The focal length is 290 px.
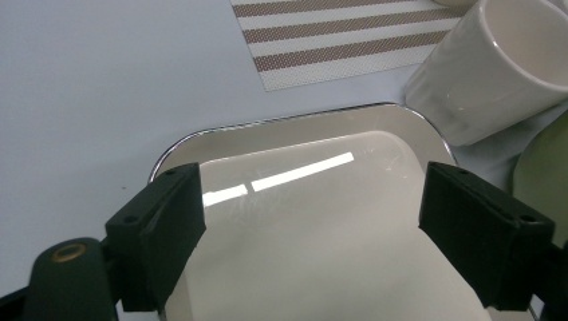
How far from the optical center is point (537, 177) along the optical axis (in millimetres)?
155

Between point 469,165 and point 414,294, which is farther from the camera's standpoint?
point 469,165

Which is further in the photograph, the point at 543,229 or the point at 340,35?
the point at 340,35

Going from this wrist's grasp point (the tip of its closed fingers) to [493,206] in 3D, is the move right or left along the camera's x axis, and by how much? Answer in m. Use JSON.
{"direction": "right", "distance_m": 0.041}

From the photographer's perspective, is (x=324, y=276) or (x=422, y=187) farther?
(x=422, y=187)

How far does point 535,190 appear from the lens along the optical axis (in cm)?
15.5

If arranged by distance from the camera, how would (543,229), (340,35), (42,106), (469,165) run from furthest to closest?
(340,35) → (469,165) → (42,106) → (543,229)

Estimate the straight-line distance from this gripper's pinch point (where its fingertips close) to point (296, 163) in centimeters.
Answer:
4.7

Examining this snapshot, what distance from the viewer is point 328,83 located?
18.8 cm

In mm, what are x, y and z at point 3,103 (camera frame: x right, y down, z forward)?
(-139, -28, 143)

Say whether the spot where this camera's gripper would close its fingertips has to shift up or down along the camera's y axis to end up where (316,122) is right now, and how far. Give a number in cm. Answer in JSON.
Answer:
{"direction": "up", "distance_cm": 2.7}

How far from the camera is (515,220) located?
0.210 feet

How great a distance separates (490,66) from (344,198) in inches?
3.64

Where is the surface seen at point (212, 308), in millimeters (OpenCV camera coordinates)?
(-32, 65, 127)

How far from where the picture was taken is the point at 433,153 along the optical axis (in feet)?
0.530

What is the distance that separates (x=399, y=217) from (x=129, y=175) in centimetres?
14.3

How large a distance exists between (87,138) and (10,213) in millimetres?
44

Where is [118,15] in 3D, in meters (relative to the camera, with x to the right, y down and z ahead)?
(-0.101, -0.089, 0.176)

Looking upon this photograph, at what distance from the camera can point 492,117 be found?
150 millimetres

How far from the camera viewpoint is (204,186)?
0.477 ft

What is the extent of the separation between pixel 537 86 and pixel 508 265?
4.04 inches

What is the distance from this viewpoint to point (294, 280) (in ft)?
0.453

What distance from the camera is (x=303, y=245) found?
0.476ft

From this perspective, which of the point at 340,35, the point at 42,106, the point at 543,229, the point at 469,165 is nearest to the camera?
the point at 543,229

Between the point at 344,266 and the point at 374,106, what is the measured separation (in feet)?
0.278

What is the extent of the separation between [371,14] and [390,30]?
0.76 inches

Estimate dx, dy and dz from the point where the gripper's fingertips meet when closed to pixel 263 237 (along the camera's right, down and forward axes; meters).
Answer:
(-0.020, 0.030, 0.029)
